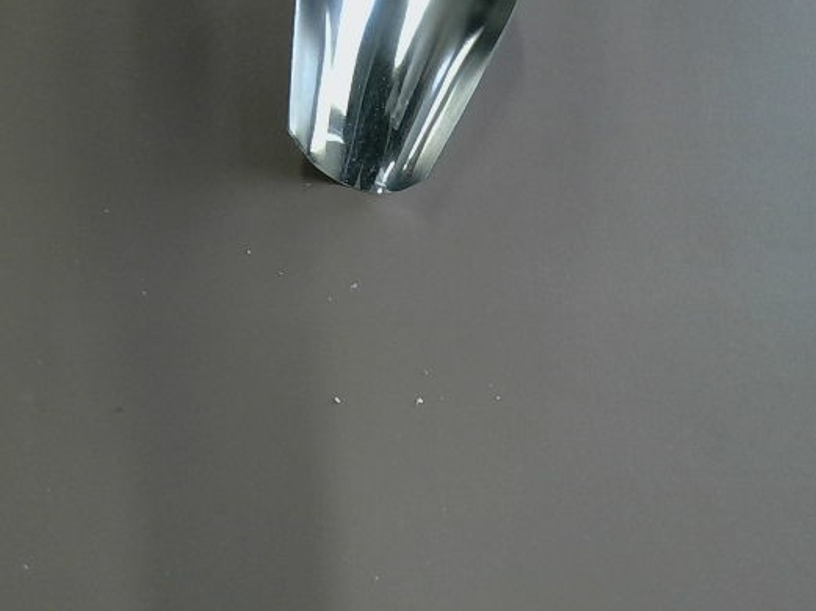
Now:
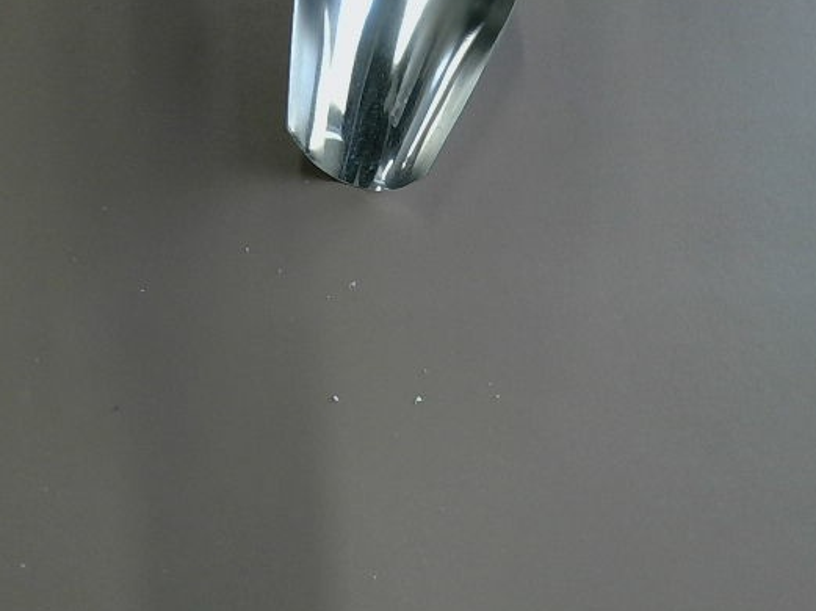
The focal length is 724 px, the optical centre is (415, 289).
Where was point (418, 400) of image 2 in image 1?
[420, 401]
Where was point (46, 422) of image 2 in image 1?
[48, 424]
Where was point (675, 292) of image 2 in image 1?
[676, 293]
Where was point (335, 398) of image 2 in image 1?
[337, 400]
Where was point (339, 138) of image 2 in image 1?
[340, 141]
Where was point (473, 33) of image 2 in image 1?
[474, 36]
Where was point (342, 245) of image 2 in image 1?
[343, 247]
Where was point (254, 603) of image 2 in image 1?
[256, 605]
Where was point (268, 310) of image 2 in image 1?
[270, 312]
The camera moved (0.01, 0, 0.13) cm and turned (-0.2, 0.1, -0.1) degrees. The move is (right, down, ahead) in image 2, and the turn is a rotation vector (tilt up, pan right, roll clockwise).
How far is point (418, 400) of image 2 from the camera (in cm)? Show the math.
Same point in image 1: (420, 401)
Lens distortion: small
With the camera's turn undone = (420, 401) rotated by (0.2, -0.1, 0.1) degrees = (419, 398)
Shift in y = 398 − 400 = -2 px, too small to triangulate
Depth ≈ 34.7 cm
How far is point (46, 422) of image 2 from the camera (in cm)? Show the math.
Same point in image 1: (48, 424)
Lens distortion: small
With the camera's turn undone = (48, 424) rotated by (0.2, -0.1, 0.1) degrees = (46, 421)
Shift in y = 421 − 422 = -1 px, too small to triangulate
Depth ≈ 35.0 cm
